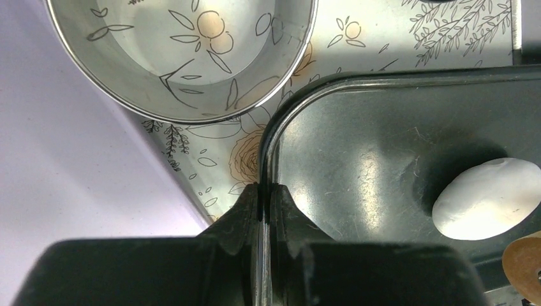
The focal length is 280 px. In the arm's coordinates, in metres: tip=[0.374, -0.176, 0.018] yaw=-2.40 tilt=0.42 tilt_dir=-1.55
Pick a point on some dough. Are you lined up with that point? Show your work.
Dough: at (488, 199)
Going straight down, the gripper lands at: (263, 180)
Gap right in the picture ~ 0.152 m
Gap up in the picture ~ -0.028 m
Picture right, in the arm's axes = (cos(yaw), sin(yaw)) = (cos(-2.40), sin(-2.40)) = (-0.737, -0.675)
Picture up, in the arm's axes = (-sin(yaw), cos(yaw)) = (0.675, -0.737)
Move = gap right * picture right + gap up * picture up = 0.152 * (-0.737, -0.675) + (-0.028) * (0.675, -0.737) = (-0.131, -0.082) m
Goal = tip + move = (0.374, -0.176) + (-0.131, -0.082) = (0.243, -0.258) m
Distance to move = sqrt((-0.131)**2 + (-0.082)**2) = 0.155 m
Lined up (within 0.02 m)? 0.155 >= 0.02, so no
